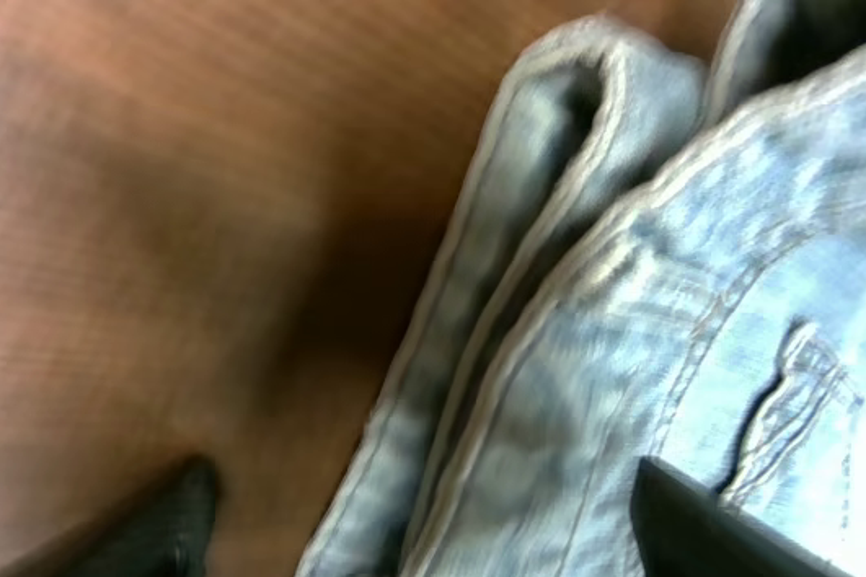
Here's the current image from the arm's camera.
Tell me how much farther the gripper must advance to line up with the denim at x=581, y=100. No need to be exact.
3 cm
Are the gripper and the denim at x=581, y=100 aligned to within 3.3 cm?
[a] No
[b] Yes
[a]
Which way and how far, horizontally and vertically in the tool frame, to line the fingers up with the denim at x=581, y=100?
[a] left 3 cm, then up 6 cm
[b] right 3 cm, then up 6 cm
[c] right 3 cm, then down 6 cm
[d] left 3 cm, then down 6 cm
[b]
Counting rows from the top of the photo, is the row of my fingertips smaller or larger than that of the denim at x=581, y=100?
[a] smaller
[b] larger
[b]
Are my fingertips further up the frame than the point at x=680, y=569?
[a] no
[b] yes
[b]
